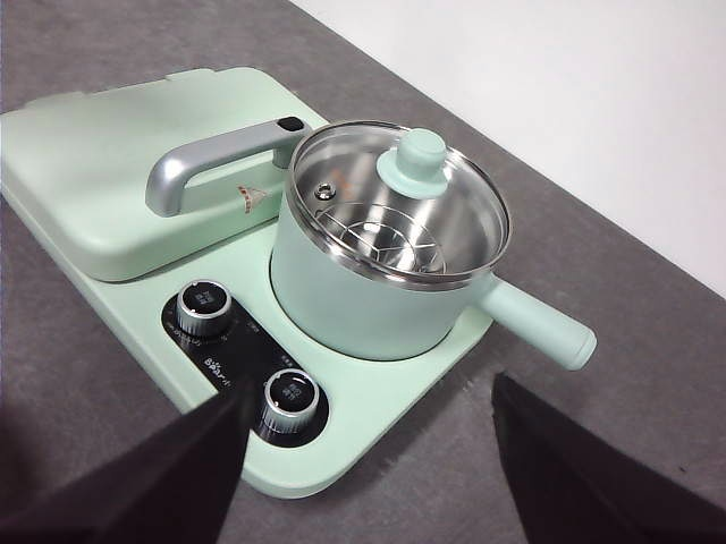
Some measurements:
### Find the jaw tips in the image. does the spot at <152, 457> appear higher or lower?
lower

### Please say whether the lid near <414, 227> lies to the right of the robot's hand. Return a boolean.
true

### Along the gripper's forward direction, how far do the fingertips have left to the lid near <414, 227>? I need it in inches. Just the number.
10.4

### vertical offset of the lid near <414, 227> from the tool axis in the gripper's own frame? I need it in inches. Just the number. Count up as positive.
-1.4

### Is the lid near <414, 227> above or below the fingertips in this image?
above

